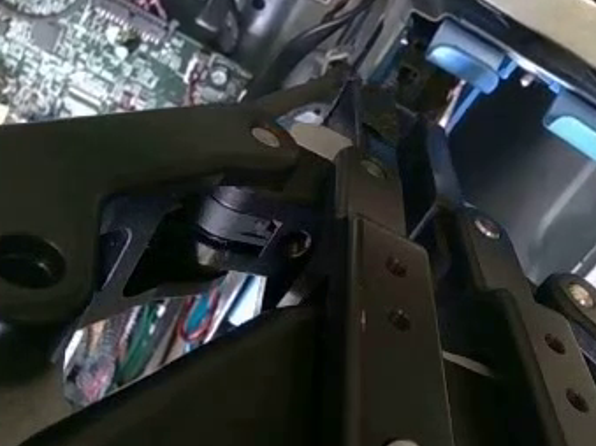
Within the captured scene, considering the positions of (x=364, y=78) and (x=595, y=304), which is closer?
(x=595, y=304)

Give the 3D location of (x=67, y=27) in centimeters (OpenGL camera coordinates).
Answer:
(-9.7, 8.3, -29.7)

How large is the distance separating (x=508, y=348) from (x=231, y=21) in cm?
23.0

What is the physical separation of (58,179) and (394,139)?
73 mm

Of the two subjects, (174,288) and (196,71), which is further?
(196,71)

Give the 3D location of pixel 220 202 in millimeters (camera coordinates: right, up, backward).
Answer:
(-11, 3, -105)

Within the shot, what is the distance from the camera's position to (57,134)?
88 millimetres

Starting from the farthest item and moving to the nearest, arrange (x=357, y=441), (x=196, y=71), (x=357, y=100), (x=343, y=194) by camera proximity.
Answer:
(x=196, y=71)
(x=357, y=100)
(x=343, y=194)
(x=357, y=441)

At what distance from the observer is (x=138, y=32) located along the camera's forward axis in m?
0.292

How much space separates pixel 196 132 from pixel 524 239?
5.15 inches

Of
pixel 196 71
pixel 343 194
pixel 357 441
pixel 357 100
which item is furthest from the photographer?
pixel 196 71

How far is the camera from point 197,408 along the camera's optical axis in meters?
0.071

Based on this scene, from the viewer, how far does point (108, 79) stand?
0.307 m

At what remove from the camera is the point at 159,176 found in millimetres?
91

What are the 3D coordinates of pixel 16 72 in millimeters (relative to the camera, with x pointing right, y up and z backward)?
(-122, 66, -311)

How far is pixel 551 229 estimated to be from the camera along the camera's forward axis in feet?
0.634

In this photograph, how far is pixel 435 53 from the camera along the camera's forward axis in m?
0.144

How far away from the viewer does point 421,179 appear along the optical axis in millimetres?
133

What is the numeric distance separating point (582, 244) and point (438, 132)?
0.167 feet

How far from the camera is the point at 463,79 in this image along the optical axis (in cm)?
14.7

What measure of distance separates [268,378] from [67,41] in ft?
0.851

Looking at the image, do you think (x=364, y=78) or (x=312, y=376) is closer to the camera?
(x=312, y=376)
